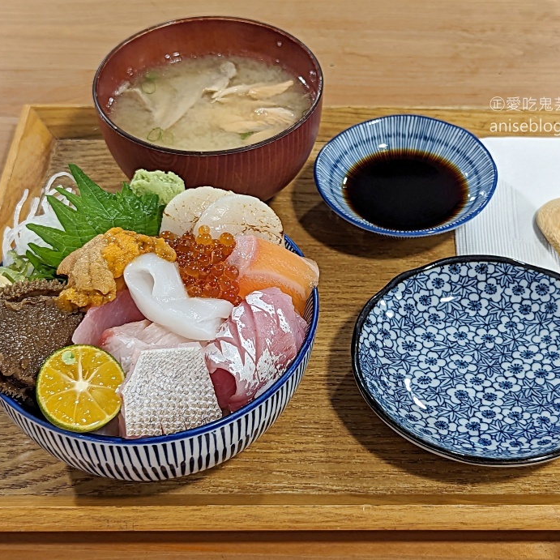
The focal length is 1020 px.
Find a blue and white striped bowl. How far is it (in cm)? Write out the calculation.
Pixel: (173, 444)
Endpoints: (54, 456), (297, 386)
Apparent size = sqrt((297 - 54)^2 + (456 - 386)^2) = 253 px
Real size: about 10.2 cm
Depth = focal length * real size / apparent size = 1020 * 10.2 / 253 = 41.1 cm
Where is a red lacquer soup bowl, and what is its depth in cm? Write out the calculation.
Pixel: (215, 164)
Endpoints: (97, 70), (316, 134)
Apparent size = sqrt((316 - 97)^2 + (134 - 70)^2) = 228 px
Real size: about 12.0 cm
Depth = focal length * real size / apparent size = 1020 * 12.0 / 228 = 53.7 cm
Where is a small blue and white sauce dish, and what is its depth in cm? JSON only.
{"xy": [490, 361], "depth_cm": 49.7}
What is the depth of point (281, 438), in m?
0.47
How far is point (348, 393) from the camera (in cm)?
48.4
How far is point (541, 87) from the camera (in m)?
0.69
